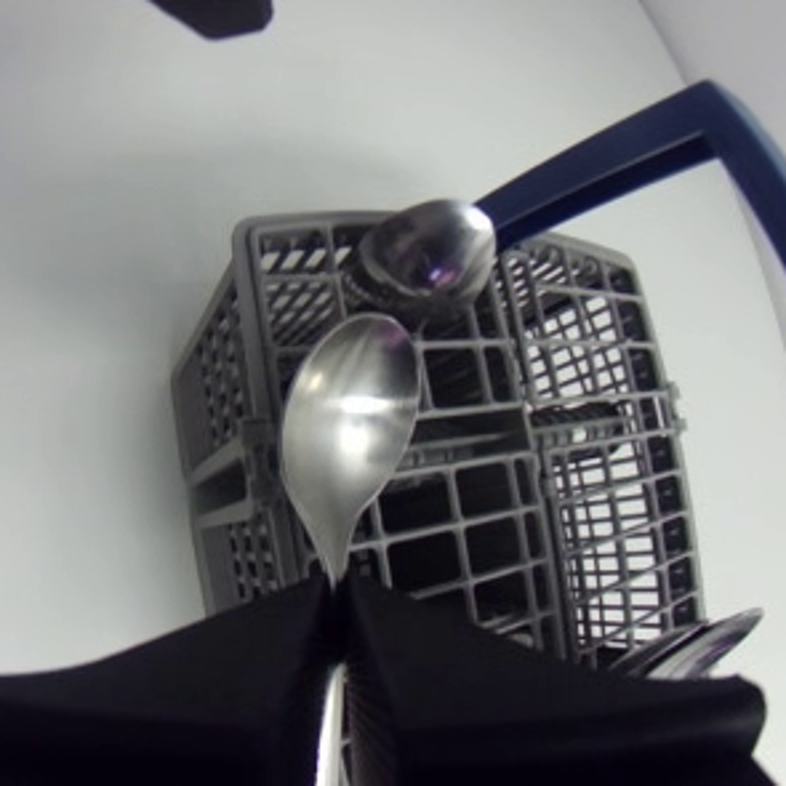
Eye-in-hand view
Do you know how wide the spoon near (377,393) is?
Approx. 2.5 cm.
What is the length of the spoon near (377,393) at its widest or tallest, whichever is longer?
Approx. 4.3 cm.
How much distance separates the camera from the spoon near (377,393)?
Approx. 11.9 cm.
